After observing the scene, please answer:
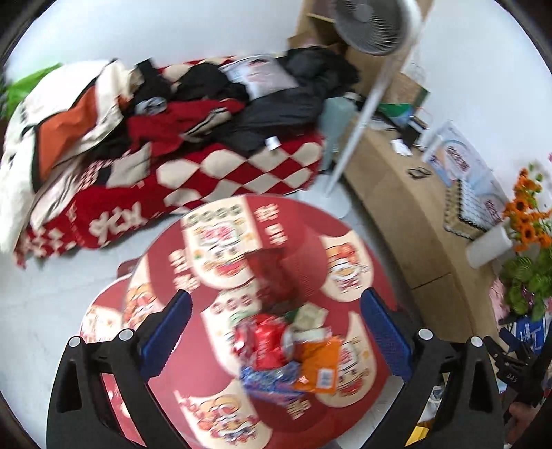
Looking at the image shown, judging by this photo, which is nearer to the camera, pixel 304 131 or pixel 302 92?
pixel 302 92

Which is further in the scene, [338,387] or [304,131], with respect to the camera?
[304,131]

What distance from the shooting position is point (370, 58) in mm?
664

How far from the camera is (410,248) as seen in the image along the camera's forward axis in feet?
2.23

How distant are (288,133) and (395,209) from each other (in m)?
0.49

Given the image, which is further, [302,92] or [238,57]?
[238,57]

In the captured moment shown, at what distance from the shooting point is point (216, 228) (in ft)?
1.44

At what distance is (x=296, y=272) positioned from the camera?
423mm

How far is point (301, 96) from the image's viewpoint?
631 millimetres

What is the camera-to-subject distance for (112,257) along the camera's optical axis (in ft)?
2.47

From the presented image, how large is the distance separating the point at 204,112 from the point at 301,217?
0.48 meters

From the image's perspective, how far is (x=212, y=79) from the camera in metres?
0.65

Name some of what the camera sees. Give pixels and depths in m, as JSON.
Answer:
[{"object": "white standing fan", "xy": [345, 162], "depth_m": 0.866}, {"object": "blue wrapper", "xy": [273, 380], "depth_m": 0.297}, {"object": "red wrapper", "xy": [266, 342], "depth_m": 0.312}, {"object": "orange packet", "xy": [319, 359], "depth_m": 0.322}, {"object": "round red table", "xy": [311, 242], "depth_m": 0.461}, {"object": "clothes-piled chequered sofa", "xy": [207, 162], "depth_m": 0.690}]

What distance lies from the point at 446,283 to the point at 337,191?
73.8cm

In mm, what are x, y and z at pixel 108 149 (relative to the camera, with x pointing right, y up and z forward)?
(-621, 299, 567)

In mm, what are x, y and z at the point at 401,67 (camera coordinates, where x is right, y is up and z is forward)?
(666, 848, 716)

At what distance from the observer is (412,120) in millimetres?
638

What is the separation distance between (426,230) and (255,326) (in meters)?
0.63
